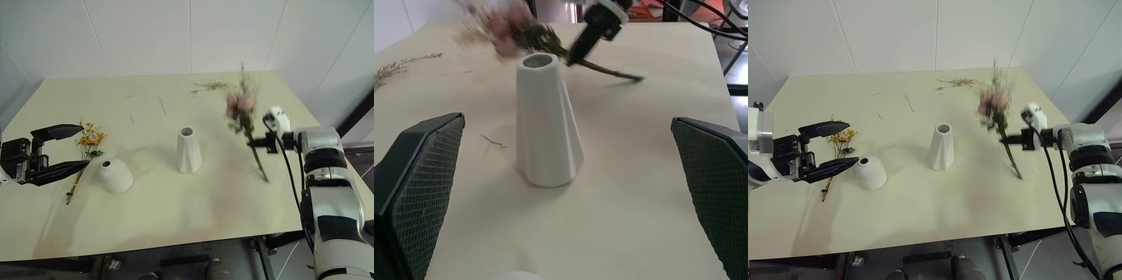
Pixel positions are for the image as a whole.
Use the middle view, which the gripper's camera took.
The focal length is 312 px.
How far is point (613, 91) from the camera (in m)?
0.503
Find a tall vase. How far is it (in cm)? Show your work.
Location: (545, 120)
Edges: (516, 127), (572, 113)
Apparent size = sqrt((572 - 516)^2 + (127 - 113)^2) = 58 px
Physical size: about 5.8 cm
Depth = focal length * physical size / apparent size = 312 * 5.8 / 58 = 31.2 cm
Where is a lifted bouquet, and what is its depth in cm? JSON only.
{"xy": [516, 26], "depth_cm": 40.5}
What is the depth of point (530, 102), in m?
0.296
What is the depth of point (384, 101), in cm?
57.1
